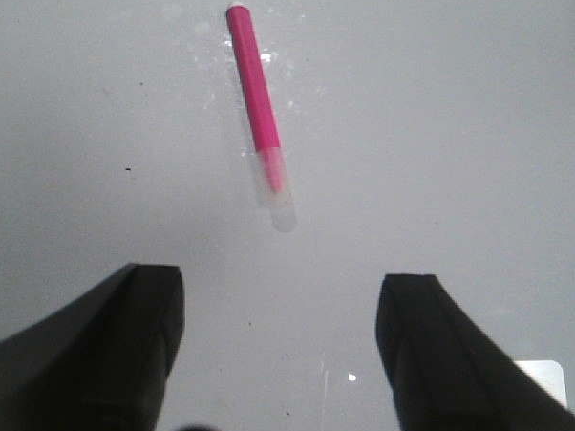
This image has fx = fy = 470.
From the camera, how far is pixel (x=266, y=278) (cm)? Leave out the unit. Answer: 27.5
From the camera, how far is pixel (x=391, y=186) (cm)? Leave out the unit. Answer: 28.1
From the camera, how far is pixel (x=75, y=270) (cm)? Leave out the unit. Answer: 27.9
From the camera, how far is pixel (x=306, y=336) (cm)? Leave out the unit. Answer: 27.1
From the camera, how far is pixel (x=491, y=426) (cm)? Leave out the unit. Answer: 7.1
From the camera, how far is pixel (x=91, y=405) (cm)? Leave out the unit. Answer: 7.6
Distance, pixel (x=91, y=405) to pixel (x=491, y=426) (cm)? Leave out the unit. Answer: 6.1
What's the distance to pixel (x=36, y=230) from the camera position (cm)? Leave out the unit. Answer: 28.3
